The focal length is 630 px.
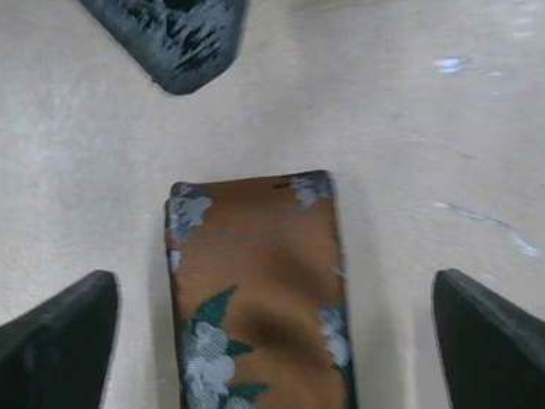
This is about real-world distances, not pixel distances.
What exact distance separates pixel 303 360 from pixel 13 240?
94 mm

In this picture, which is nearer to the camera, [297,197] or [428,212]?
[297,197]

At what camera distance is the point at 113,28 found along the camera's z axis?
0.277ft

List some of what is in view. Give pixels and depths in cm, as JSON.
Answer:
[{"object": "fabric", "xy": [271, 280], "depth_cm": 13.3}]

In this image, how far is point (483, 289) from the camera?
0.421ft

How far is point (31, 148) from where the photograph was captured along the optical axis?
0.178 meters

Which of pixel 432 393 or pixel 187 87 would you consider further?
pixel 432 393

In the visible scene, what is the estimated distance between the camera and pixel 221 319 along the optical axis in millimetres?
130

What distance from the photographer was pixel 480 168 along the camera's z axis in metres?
0.173

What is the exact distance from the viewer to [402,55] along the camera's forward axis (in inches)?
6.95

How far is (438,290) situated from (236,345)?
0.050m

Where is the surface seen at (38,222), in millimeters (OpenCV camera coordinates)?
(-65, 5, 176)

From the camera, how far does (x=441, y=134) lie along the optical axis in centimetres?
17.4

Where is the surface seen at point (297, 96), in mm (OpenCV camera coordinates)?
(7, -30, 177)

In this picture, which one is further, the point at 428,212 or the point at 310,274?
the point at 428,212

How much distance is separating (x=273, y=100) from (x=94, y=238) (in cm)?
6.2

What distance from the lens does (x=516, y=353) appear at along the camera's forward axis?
0.096m
